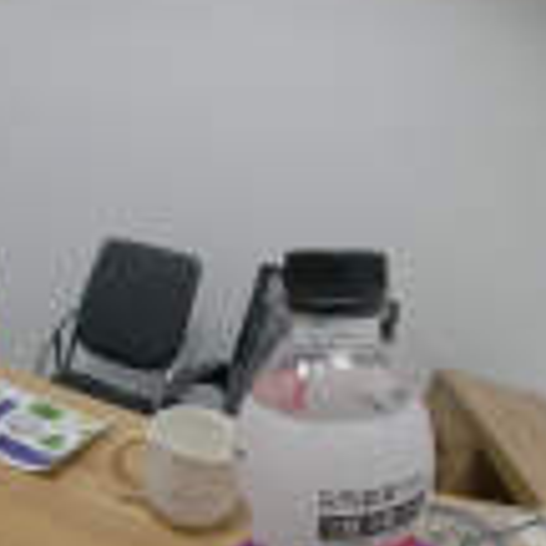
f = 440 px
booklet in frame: 1
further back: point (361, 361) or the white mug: the white mug
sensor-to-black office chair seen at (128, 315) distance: 1.37 metres
